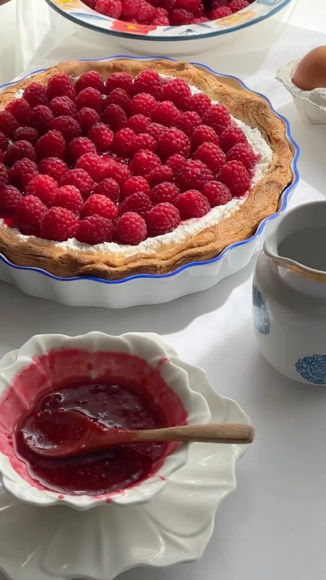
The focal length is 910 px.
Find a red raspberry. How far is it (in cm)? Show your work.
Location: (29, 215)
Edges: (26, 235), (31, 195)
Size in the image = √((31 − 26)² + (235 − 195)²) = 40 px
True size ≈ 2.5 cm
Depth = focal length × true size ÷ size in the image = 910 × 2.5 ÷ 40 = 56.9 cm
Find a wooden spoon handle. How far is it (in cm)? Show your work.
Location: (200, 433)
Edges: (133, 434), (254, 432)
Size in the image = √((254 − 133)² + (434 − 432)²) = 121 px
True size ≈ 5.3 cm
Depth = focal length × true size ÷ size in the image = 910 × 5.3 ÷ 121 = 39.9 cm
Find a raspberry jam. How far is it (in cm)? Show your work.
Location: (70, 428)
Edges: (16, 443), (166, 424)
Size in the image = √((166 − 16)² + (443 − 424)²) = 151 px
True size ≈ 7.1 cm
Depth = focal length × true size ÷ size in the image = 910 × 7.1 ÷ 151 = 42.8 cm
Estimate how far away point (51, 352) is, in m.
0.441
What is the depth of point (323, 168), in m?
0.657
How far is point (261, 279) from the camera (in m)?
0.457
